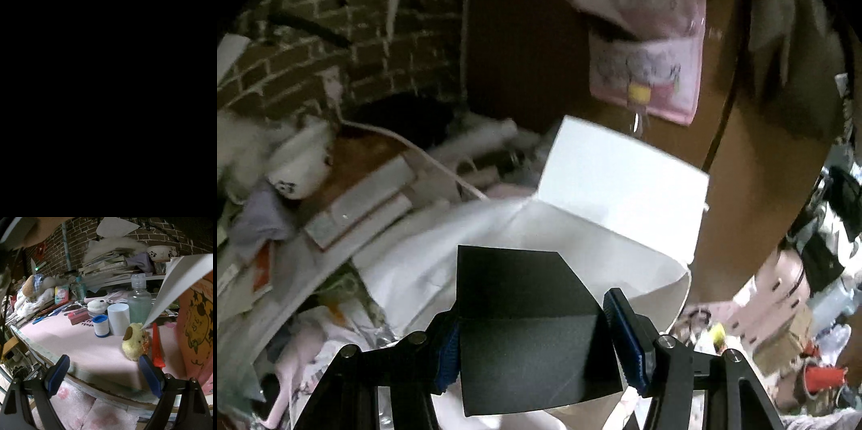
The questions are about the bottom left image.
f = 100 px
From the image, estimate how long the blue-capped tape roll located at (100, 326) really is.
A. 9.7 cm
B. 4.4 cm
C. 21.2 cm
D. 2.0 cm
B
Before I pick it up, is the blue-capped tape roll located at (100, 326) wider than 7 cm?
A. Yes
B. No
B
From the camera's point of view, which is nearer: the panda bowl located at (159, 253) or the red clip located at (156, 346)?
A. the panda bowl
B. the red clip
B
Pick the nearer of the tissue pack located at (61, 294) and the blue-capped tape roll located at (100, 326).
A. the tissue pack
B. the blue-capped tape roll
B
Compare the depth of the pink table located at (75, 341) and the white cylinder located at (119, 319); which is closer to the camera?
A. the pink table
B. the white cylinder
B
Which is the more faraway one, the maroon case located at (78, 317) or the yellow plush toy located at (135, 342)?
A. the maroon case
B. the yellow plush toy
A
